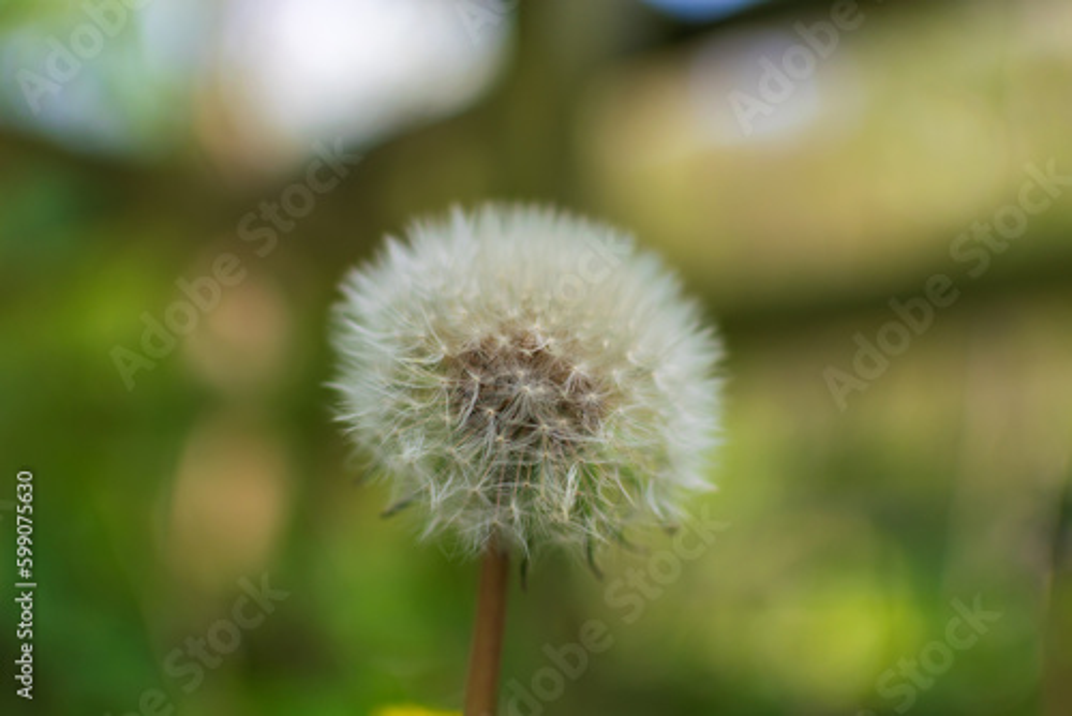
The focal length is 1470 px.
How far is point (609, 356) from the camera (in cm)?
16.7
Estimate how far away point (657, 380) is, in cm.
16.7
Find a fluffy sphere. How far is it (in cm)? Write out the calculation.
Position in the image: (526, 378)
Opposite edges: (337, 309), (710, 446)
Size in the image = √((710 - 337)² + (446 - 309)²) = 397 px
Real size ≈ 4.5 cm
Distance = focal length · real size / size in the image = 1470 · 4.5 / 397 = 16.7 cm
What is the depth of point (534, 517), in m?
0.160
